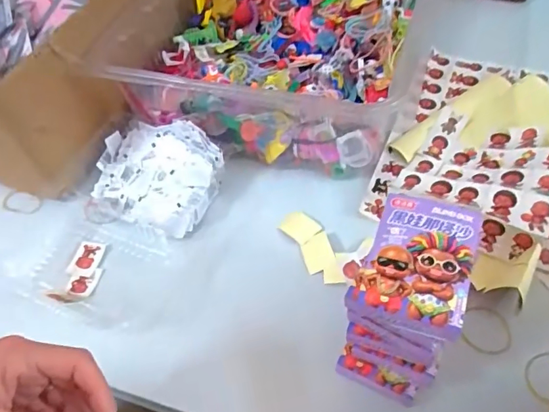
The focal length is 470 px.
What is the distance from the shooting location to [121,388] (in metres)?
0.418

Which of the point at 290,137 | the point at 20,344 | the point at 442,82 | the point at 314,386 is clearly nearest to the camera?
the point at 20,344

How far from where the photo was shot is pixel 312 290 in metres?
0.463

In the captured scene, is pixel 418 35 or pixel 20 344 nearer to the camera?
pixel 20 344

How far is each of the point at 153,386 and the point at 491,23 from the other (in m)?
0.655

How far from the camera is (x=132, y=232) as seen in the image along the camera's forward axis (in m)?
0.519

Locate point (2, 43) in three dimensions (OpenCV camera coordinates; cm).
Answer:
(-33.3, -19.9, 58.0)

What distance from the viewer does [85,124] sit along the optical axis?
53.5cm

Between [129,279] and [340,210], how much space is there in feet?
0.761

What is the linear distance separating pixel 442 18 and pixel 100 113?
47.0 cm

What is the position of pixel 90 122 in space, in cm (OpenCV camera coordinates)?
(-21.0, -9.5, 53.9)

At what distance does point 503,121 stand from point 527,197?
0.454 feet

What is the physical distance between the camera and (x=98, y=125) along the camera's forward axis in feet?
1.798

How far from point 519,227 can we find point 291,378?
0.820 feet

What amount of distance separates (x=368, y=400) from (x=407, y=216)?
0.560 feet

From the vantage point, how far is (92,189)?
54.8 centimetres

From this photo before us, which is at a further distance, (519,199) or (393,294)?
(519,199)

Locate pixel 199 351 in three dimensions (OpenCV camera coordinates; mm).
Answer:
(-70, 135, 441)

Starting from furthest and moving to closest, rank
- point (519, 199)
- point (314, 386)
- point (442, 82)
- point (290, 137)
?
point (442, 82) > point (290, 137) > point (519, 199) > point (314, 386)

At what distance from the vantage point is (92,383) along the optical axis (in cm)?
29.5

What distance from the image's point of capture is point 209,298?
0.472m

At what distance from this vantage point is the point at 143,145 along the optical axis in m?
0.546

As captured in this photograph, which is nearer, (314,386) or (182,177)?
(314,386)
